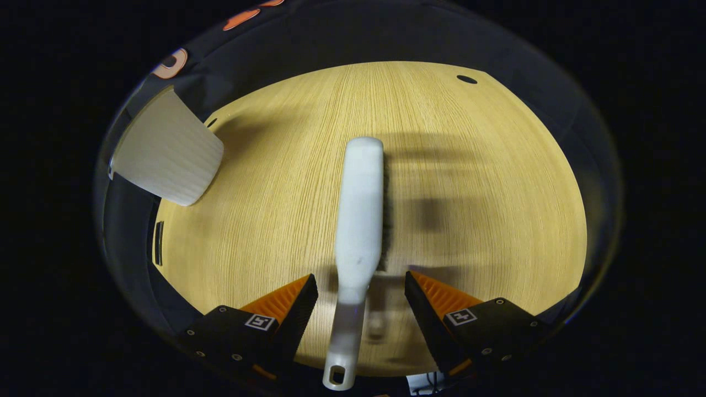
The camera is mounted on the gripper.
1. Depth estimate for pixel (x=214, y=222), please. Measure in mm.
219 mm.
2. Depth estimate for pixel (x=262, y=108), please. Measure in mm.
347 mm.
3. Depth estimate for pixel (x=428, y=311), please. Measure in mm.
82 mm.
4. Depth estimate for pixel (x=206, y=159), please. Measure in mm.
228 mm.
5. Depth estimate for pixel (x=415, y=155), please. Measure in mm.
194 mm.
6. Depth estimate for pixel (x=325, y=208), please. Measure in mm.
189 mm.
